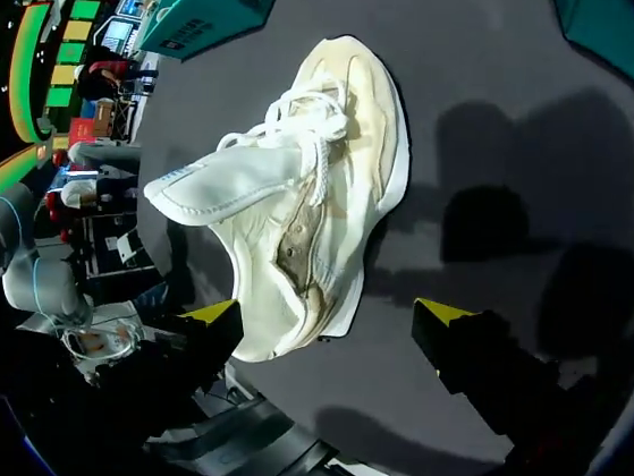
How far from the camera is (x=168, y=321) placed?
7.4cm

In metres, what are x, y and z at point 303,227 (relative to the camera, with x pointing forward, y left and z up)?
(0.139, 0.008, 0.006)

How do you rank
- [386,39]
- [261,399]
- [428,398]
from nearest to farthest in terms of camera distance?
[386,39], [428,398], [261,399]

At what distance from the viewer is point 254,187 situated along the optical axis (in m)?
0.110

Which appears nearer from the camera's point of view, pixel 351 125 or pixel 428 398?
pixel 351 125

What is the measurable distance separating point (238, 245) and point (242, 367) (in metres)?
0.335

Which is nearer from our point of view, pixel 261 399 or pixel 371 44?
pixel 371 44

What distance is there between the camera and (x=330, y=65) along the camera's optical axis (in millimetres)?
147

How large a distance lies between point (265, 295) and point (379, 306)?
0.108 meters

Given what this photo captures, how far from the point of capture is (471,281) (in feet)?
0.553

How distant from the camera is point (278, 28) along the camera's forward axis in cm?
24.3

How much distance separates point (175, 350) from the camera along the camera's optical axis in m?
0.064

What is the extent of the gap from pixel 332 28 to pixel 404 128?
165mm

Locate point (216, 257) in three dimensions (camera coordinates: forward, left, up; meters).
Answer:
(0.388, 0.173, -0.036)

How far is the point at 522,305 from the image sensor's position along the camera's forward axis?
14.1cm

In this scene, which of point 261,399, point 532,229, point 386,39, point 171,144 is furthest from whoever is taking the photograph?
point 261,399

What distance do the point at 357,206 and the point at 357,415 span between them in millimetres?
281

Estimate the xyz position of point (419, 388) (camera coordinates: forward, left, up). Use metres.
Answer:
(0.205, -0.106, -0.165)

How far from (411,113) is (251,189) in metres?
0.156

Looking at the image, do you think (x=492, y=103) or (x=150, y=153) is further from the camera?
(x=150, y=153)

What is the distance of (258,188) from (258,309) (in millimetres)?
128

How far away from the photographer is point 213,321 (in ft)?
0.281

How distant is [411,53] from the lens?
161 mm
